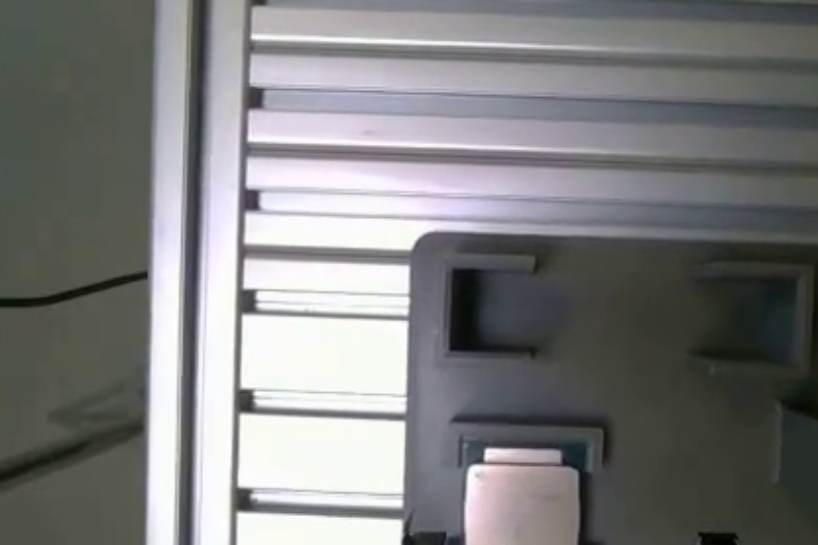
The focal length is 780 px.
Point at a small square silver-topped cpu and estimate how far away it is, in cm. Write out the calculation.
Position in the image: (520, 520)
Opposite edges: (464, 517), (578, 520)
Apparent size = √((578 - 464)² + (520 - 517)²) = 114 px
Real size ≈ 4.2 cm
Depth = focal length × real size / apparent size = 780 × 4.2 / 114 = 28.7 cm
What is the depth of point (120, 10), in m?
1.131
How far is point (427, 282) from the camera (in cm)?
29.8
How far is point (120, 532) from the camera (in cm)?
116.6
